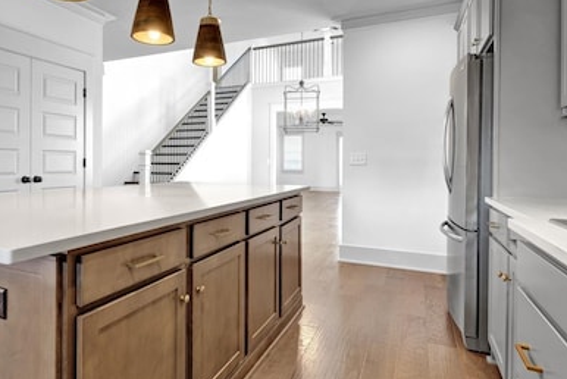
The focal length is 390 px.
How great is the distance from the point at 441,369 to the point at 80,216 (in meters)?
2.04

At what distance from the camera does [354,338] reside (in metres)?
2.63

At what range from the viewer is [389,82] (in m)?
4.21

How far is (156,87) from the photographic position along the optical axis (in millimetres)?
7321

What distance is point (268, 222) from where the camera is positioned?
2.25 m

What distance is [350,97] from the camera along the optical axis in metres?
4.35

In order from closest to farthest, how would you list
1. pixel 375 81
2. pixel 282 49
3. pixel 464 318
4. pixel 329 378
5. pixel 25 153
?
pixel 329 378 < pixel 464 318 < pixel 25 153 < pixel 375 81 < pixel 282 49

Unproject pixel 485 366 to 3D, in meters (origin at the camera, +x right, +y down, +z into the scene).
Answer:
(1.07, 0.94, 2.40)

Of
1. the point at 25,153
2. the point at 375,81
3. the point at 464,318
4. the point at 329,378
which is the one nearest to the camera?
the point at 329,378

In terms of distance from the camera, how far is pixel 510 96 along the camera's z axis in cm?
239

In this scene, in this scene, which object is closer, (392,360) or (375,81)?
(392,360)

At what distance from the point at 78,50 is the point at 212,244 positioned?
3.25 metres

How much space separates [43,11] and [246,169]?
6646 millimetres

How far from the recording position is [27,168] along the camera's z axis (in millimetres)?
3301

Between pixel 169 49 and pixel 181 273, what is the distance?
497cm

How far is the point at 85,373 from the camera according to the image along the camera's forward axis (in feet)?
3.28

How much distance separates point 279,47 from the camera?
9.20m

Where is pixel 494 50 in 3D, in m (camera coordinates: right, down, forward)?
(1.24, -0.85, 2.50)

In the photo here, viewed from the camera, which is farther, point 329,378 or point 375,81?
point 375,81

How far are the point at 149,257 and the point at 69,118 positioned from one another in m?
3.17

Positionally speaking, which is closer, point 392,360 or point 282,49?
point 392,360

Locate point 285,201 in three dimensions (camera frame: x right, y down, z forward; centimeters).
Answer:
(0, 7, 255)

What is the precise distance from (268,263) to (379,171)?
241cm
